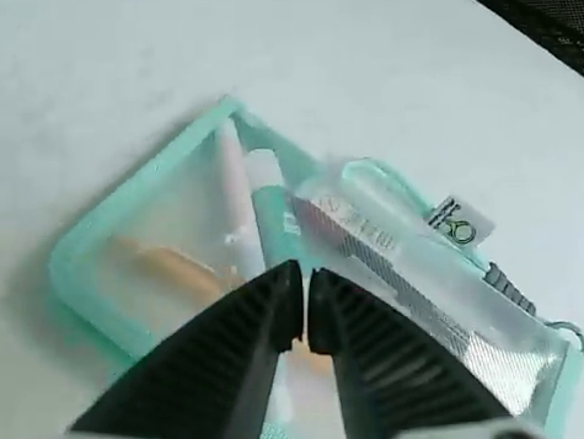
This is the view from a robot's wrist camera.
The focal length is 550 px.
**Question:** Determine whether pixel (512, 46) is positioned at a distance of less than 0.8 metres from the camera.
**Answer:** Yes

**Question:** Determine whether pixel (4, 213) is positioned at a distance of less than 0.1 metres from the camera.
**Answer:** No

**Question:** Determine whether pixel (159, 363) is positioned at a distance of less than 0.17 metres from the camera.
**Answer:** Yes

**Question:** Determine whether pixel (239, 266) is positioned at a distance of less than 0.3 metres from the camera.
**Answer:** Yes

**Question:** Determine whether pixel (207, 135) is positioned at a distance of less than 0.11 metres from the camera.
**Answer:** No

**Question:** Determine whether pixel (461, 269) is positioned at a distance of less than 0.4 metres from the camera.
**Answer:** Yes

